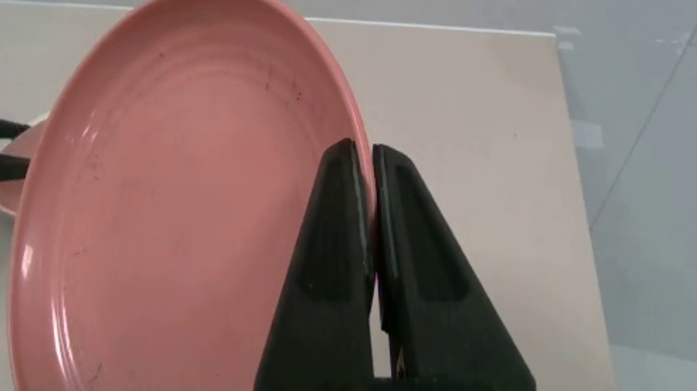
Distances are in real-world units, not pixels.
Pixel 315,229 and pixel 177,194: distance? Reply in plain English.
The distance from pixel 315,229 to pixel 177,194 is 95 mm.
depth check: pixel 164,186 vs pixel 598,71, which is farther
Reply in plain English.
Looking at pixel 164,186 and pixel 598,71, the one further back is pixel 598,71.
Depth of pixel 527,285 from the viewer? Reply in plain English.
The z-distance from the camera to pixel 527,285 is 409 mm.
